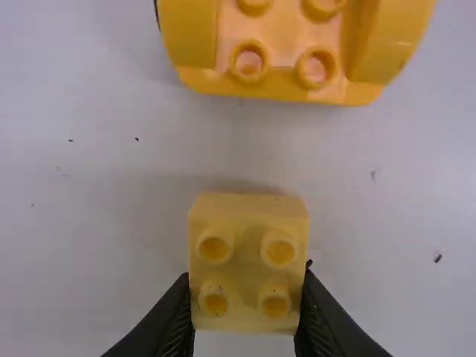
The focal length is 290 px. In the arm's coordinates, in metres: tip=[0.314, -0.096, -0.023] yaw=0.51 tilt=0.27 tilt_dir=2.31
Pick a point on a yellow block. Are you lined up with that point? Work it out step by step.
Yellow block: at (247, 261)
Spot straight below the gripper: (245, 286)
Offset right in the image ≈ 0.001 m
Offset up in the image ≈ 0.016 m
Image right, in the arm's axes = (cos(yaw), sin(yaw)) = (cos(0.51), sin(0.51)) = (0.873, 0.488)
Image up, in the arm's axes = (-sin(yaw), cos(yaw)) = (-0.488, 0.873)
Move = offset right × image right + offset up × image up = 0.001 × (0.873, 0.488) + 0.016 × (-0.488, 0.873) = (-0.007, 0.014) m
Goal = tip + move = (0.314, -0.096) + (-0.007, 0.014) = (0.307, -0.082) m
Length of the move = √((-0.007)² + 0.014²) = 0.016 m
Lined up (within 0.02 m)? 0.016 < 0.02, so yes
